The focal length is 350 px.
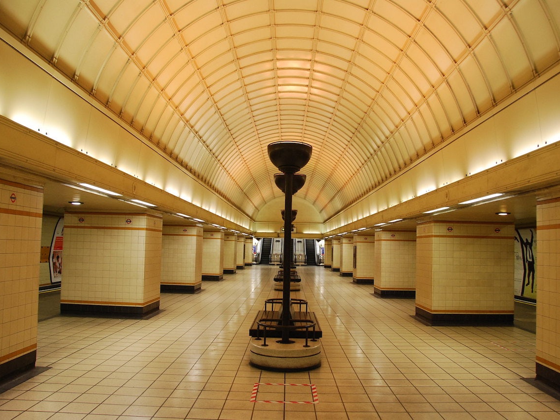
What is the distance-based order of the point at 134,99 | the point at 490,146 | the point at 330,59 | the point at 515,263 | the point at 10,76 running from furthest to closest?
the point at 515,263
the point at 330,59
the point at 134,99
the point at 490,146
the point at 10,76

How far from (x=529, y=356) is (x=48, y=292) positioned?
18.7 meters

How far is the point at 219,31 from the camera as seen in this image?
35.5 ft

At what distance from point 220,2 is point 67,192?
254 inches

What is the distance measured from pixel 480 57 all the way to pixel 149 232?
1080 cm

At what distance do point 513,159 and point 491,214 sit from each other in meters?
4.36

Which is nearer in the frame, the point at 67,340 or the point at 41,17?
the point at 41,17

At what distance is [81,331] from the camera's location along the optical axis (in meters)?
9.68

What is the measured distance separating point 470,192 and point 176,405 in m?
7.23

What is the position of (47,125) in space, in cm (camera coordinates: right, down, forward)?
(-441, -160, 669)

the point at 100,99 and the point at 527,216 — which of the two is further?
the point at 527,216

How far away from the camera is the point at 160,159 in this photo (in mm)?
12247

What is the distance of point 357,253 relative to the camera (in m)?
23.8

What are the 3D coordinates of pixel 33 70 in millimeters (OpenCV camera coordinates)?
(-4330, -2450, 6198)

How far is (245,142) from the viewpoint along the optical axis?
21.7 meters

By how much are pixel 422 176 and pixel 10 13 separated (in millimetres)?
11624

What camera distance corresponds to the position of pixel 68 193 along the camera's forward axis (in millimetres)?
8382

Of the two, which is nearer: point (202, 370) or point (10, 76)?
point (10, 76)

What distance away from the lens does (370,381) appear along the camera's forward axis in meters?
6.40

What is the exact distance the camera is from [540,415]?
523 cm

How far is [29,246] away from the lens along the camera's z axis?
6.53 meters

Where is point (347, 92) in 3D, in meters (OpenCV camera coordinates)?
(2.95, -5.18, 15.32)

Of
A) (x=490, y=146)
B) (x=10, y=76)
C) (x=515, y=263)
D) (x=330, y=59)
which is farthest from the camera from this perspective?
(x=515, y=263)
